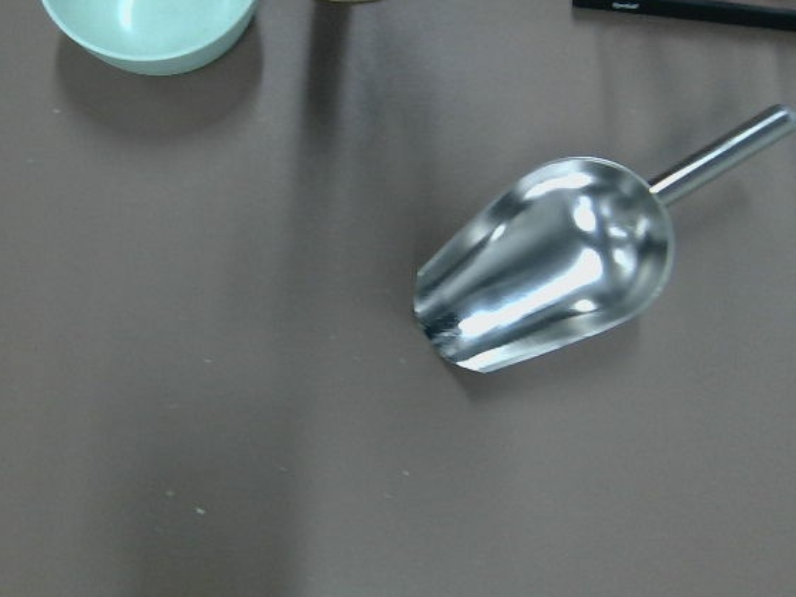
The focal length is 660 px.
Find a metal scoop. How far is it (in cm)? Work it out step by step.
Pixel: (553, 262)
Endpoints: (576, 157), (649, 303)
Size in pixels = √((649 - 576)² + (303 - 157)²) = 163 px
True size ≈ 9.2 cm
Distance = focal length · true size / size in pixels = 660 · 9.2 / 163 = 37.3 cm
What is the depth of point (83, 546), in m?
0.36
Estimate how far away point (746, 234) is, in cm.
40.9
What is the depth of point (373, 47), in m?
0.43
